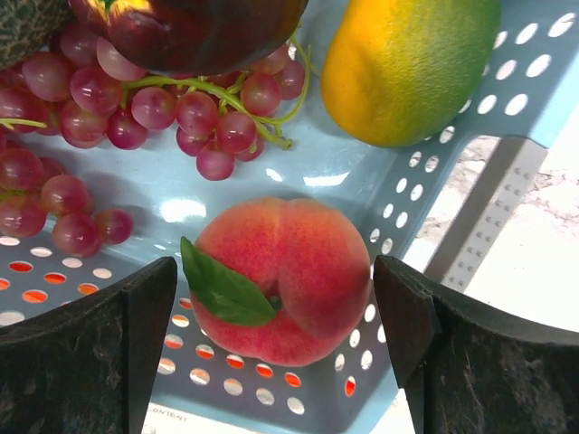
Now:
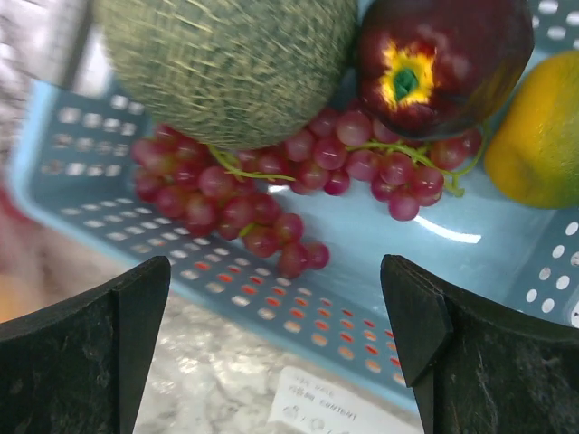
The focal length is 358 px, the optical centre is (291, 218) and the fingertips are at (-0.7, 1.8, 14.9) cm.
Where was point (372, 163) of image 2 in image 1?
[161, 106]
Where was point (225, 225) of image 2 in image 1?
out of view
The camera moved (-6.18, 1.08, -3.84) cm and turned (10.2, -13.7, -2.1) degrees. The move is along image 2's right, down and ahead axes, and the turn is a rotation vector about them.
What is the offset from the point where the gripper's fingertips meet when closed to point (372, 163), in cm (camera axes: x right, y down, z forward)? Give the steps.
Match in image 1: (161, 106)
Lens distortion: small
Corrected for the turn = (161, 106) rotated by (-10.2, 13.7, 2.1) degrees = (258, 174)
Shift in x = 258 - 372 = -114 px
Pixels from centre = 258 - 291 = -33 px
Depth = (focal length × move right - pixels from centre × move ahead) / shift = (358 × (-6.18) - (-33) × (-3.84)) / (-114) = (-2212.44 - 126.72) / (-114) = -2339.16 / (-114) = 20.5 cm
Right of the camera = (x - centre x) × depth / focal length = (372 - 291) × 20.5 / 358 = 4.6 cm
Down from the camera = (y - centre y) × depth / focal length = (163 - 218) × 20.5 / 358 = -3.1 cm
Offset = (right, down, depth) - fingertips = (4.6, -3.1, 20.5) - (-0.7, 1.8, 14.9) = (5.3, -4.9, 5.6) cm
Between the fingers? no
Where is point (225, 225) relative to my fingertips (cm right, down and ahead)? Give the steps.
Match in image 1: out of view, so can't triangulate
Estimated depth ≈ 22.0 cm
Right of the camera = (x - centre x) × depth / focal length = (225 - 291) × 22.0 / 358 = -4.1 cm
Down from the camera = (y - centre y) × depth / focal length = (225 - 218) × 22.0 / 358 = 0.4 cm
Offset = (right, down, depth) - fingertips = (-4.1, 0.4, 22.0) - (-0.7, 1.8, 14.9) = (-3.4, -1.4, 7.1) cm
Between the fingers? no
